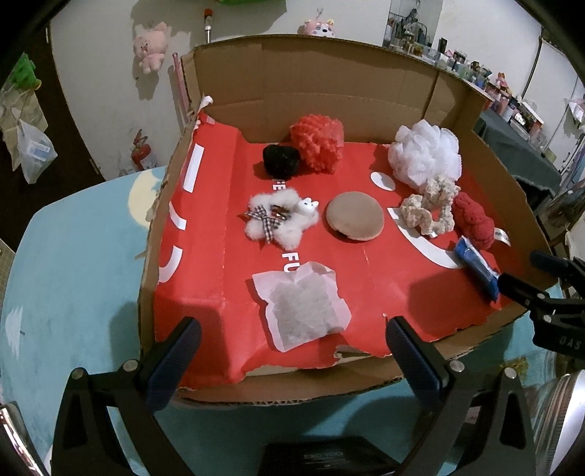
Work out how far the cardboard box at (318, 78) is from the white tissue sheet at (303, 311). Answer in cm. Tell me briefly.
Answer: Estimated: 23.0 cm.
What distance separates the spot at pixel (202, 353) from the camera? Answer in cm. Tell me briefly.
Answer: Approximately 11.7 cm.
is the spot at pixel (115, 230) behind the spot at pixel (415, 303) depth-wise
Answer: Yes
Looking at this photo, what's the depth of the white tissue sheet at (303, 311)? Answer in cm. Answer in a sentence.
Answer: I'd estimate 14.6 cm.
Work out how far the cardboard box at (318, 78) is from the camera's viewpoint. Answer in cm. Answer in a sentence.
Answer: The depth is 18.6 cm.
